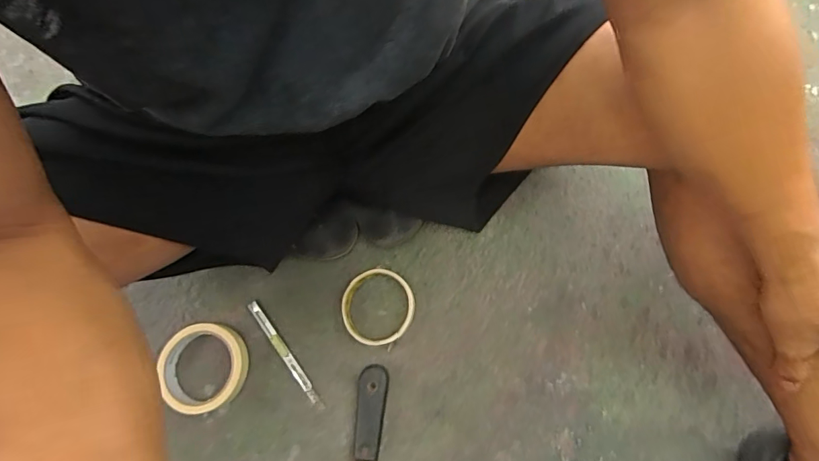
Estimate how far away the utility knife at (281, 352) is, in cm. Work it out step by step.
Edges: (250, 302), (321, 408)
Actual span across the line of sight ≈ 14.9 cm
Span in pixels = sqrt((321 - 250)^2 + (408 - 302)^2) = 128 px
Focal length ≈ 450 px
Distance from the camera = focal length * actual span / span in pixels = 450 * 14.9 / 128 = 52.4 cm
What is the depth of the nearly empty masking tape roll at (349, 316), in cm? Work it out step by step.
Edges: (378, 267), (378, 346)
Actual span across the line of sight ≈ 9.3 cm
Span in pixels = 346 - 267 = 79 px
Distance from the camera = focal length * actual span / span in pixels = 450 * 9.3 / 79 = 53.0 cm
